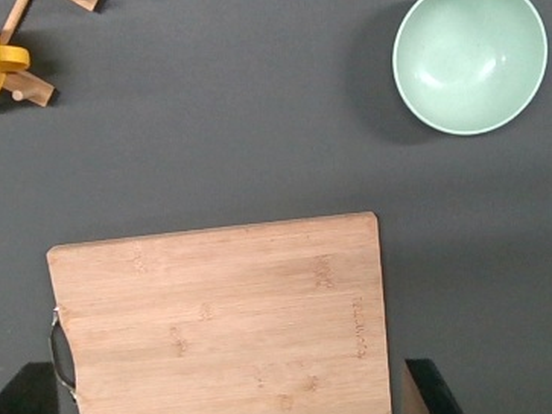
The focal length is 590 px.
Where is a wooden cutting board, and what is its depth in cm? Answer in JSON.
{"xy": [228, 335], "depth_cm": 60.4}
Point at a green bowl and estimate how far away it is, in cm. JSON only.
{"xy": [472, 46], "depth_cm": 54.8}
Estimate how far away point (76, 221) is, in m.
0.593
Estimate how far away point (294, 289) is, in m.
0.594
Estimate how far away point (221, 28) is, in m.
0.554
